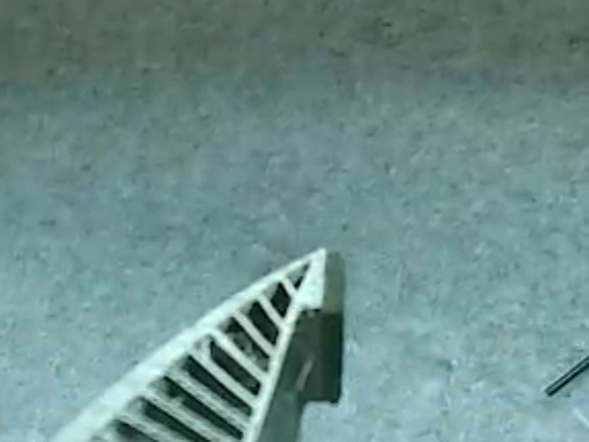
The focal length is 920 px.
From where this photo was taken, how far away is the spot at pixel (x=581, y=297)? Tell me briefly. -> Estimated at 38.6 centimeters.
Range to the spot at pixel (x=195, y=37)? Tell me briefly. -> About 53.4 centimeters from the camera.
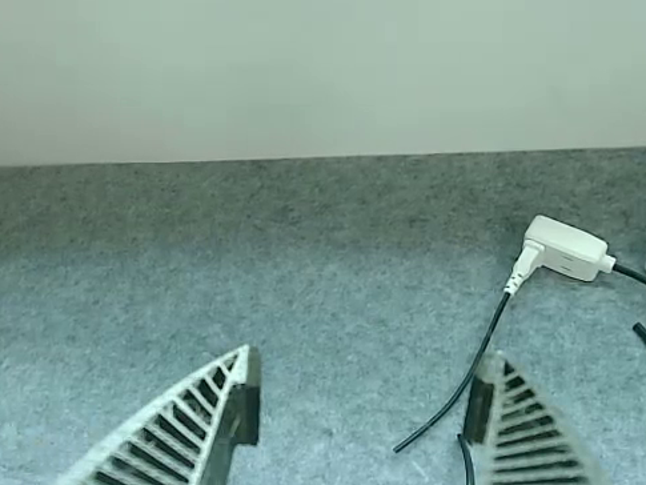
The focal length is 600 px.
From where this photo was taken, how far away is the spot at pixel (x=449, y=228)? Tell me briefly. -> Estimated at 45.3 centimeters.
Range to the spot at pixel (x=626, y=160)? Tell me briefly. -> About 45.3 centimeters from the camera.
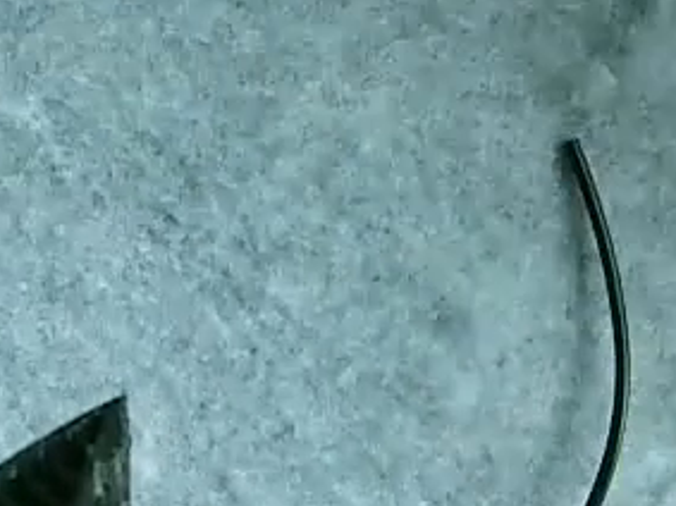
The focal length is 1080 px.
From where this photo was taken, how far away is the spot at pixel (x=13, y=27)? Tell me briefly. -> Estimated at 23.1 centimeters.
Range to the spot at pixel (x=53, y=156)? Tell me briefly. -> About 23.8 centimeters from the camera.
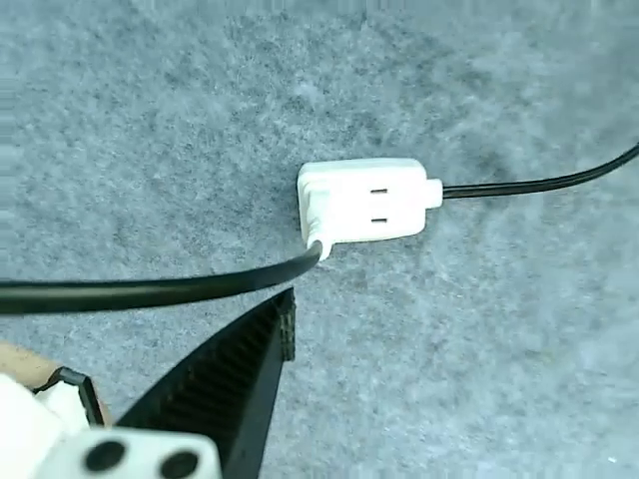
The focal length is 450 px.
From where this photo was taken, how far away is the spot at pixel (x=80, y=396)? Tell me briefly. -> Estimated at 23.6 centimeters.
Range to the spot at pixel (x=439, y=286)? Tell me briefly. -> About 21.3 centimeters from the camera.
